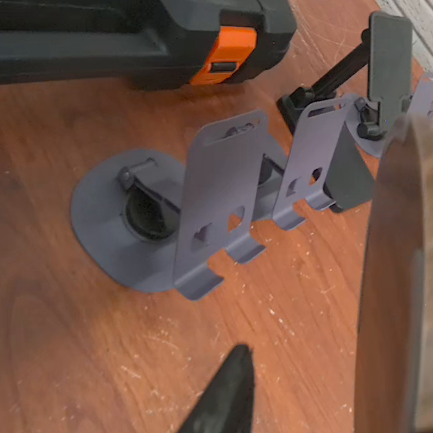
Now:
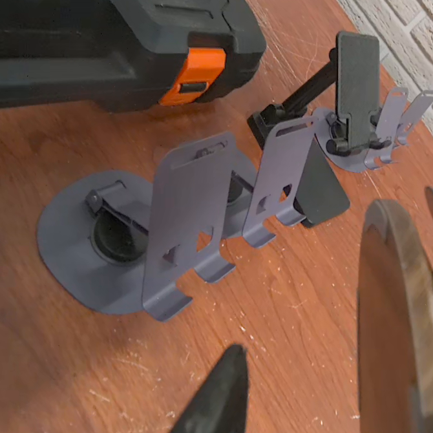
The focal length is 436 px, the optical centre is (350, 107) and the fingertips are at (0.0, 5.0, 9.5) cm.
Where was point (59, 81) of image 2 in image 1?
[92, 56]
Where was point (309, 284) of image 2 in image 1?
[337, 270]
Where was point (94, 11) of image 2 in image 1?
out of view
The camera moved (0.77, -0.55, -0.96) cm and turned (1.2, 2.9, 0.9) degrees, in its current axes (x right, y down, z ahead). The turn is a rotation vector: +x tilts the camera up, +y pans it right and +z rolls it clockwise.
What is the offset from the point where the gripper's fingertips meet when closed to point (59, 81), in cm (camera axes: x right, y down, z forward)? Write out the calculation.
Same point in image 1: (92, 56)
Lens distortion: small, but non-square pixels can throw off triangulation
Depth by eye ≈ 24.3 cm
Right of the camera = (x − centre x) × depth ÷ focal length = (59 − 350) × 24.3 ÷ 436 = -16.2 cm
Down from the camera = (y − centre y) × depth ÷ focal length = (81 − 107) × 24.3 ÷ 436 = -1.4 cm
Offset = (right, down, depth) − fingertips = (-16.2, -1.4, 24.3) − (0.0, 5.0, 9.5) = (-16.2, -6.4, 14.8) cm
Is that point where the fingertips would close? no
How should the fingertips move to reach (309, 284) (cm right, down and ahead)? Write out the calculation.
Same point in image 1: (337, 270)
Lens distortion: small
With the camera's turn undone = (337, 270) rotated by (-1.2, -2.9, -0.9) degrees = (317, 281)
Shift in x = 317 − 309 = 8 px, too small to triangulate
Depth by eye ≈ 33.9 cm
Right of the camera ≈ -3.2 cm
Down from the camera ≈ 12.9 cm
Offset = (right, down, depth) − fingertips = (-3.2, 12.9, 33.9) − (0.0, 5.0, 9.5) = (-3.2, 7.9, 24.4) cm
Is that point where the fingertips would close? no
